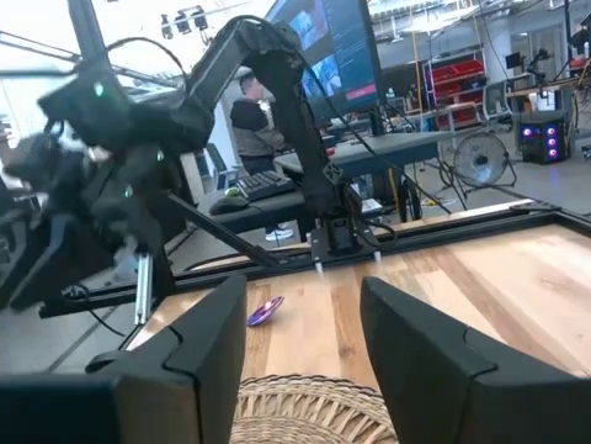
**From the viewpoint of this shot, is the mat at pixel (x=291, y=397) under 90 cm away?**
Yes

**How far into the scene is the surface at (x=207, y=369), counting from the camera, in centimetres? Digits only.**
6.2

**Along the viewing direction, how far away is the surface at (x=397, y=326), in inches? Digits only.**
3.3

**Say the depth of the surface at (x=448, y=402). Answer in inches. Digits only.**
2.6

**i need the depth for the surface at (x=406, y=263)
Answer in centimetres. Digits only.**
70.6

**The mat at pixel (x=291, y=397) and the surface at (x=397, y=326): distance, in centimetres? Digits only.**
34.9

